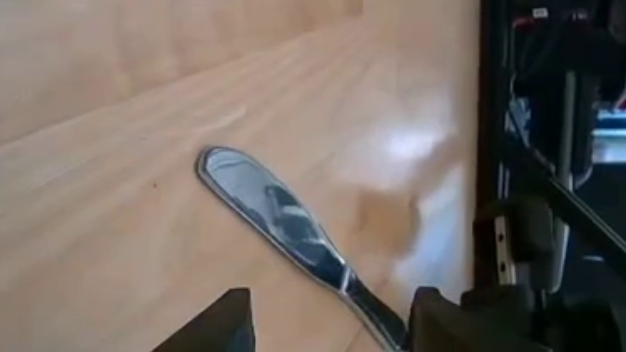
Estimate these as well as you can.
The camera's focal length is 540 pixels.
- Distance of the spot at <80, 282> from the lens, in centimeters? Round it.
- 9 cm
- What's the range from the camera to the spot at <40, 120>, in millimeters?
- 78 mm
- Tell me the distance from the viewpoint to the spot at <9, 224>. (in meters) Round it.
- 0.07 m
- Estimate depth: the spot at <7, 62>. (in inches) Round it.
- 3 in
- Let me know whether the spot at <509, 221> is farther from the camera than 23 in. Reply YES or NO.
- NO
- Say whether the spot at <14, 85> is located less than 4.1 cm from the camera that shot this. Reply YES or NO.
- NO
